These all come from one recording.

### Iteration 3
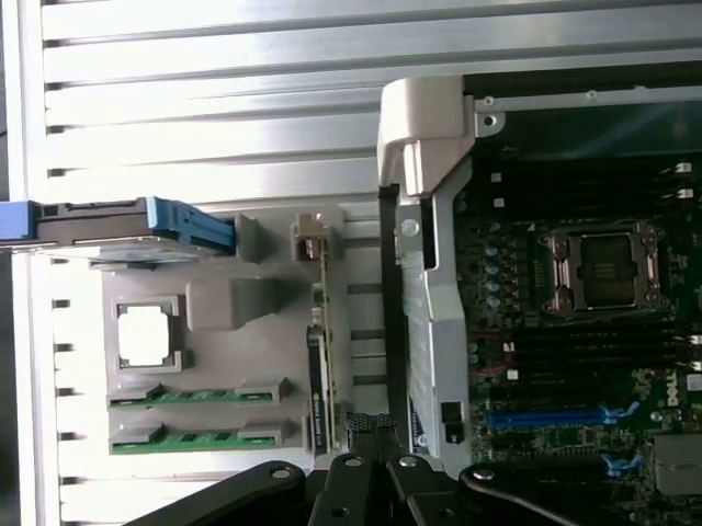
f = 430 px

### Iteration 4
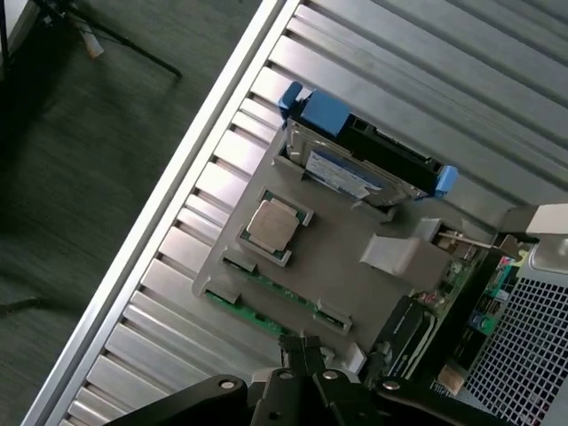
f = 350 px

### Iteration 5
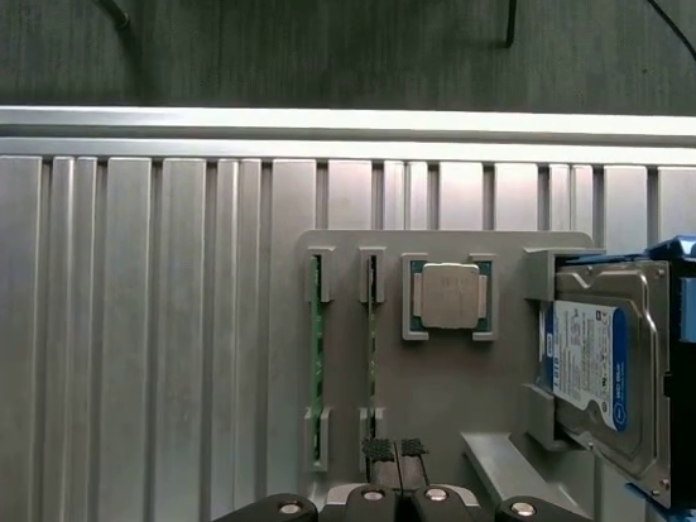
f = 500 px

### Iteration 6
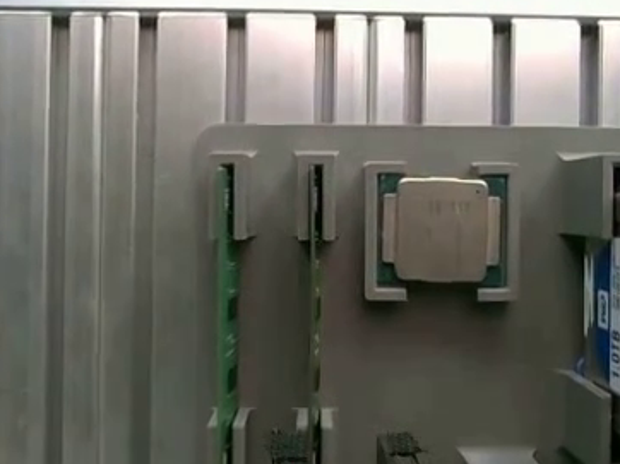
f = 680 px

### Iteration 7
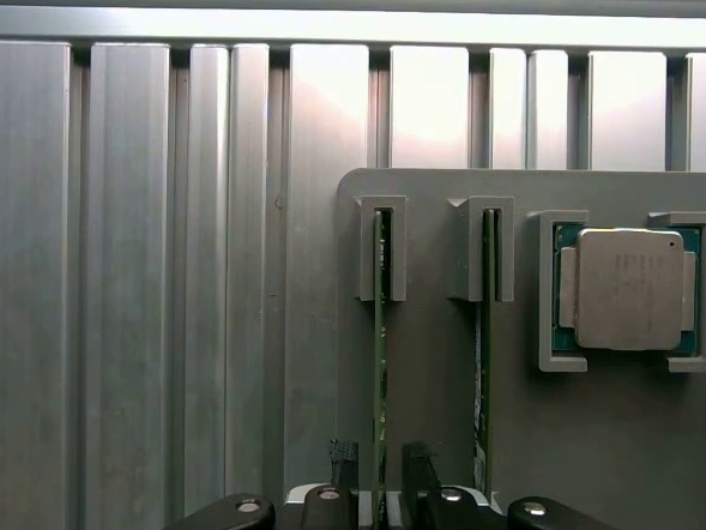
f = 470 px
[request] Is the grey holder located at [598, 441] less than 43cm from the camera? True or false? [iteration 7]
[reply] true
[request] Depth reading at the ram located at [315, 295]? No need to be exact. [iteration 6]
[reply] Close to 28cm.
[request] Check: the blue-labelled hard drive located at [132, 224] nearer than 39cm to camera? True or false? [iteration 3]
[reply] true
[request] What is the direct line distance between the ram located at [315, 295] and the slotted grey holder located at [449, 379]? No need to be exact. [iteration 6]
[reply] My estimate is 7cm.
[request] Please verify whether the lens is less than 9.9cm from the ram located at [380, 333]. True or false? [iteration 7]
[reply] false
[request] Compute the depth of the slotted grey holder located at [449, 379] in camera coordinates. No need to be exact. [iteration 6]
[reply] The slotted grey holder located at [449, 379] sits about 30cm away.
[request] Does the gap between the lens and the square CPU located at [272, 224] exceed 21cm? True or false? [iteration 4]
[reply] true
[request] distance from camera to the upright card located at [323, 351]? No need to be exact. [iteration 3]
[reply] Roughly 30cm.
